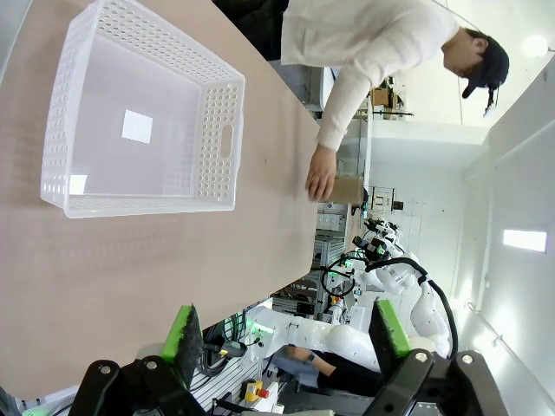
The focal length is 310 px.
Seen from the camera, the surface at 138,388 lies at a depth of 0.089 m.
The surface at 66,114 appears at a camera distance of 0.201 m.
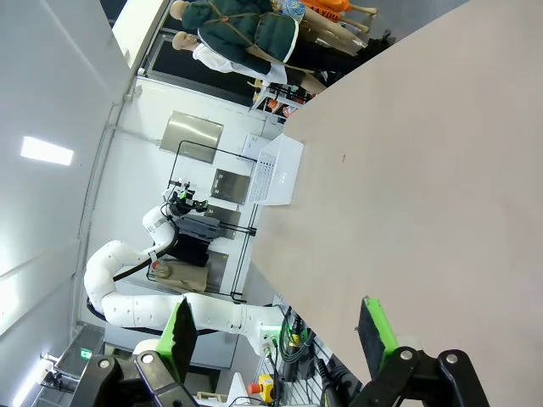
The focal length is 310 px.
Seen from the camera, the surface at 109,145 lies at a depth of 3.785 m.
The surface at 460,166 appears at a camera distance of 0.326 m.
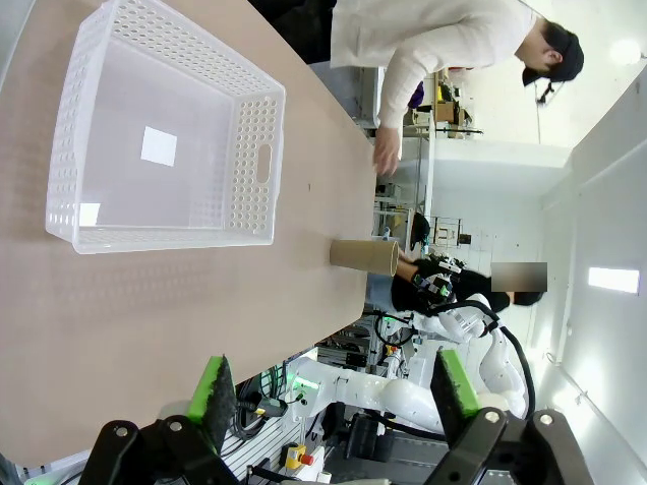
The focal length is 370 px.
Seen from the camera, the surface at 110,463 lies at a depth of 0.073 m.
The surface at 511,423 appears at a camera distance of 0.091 m.
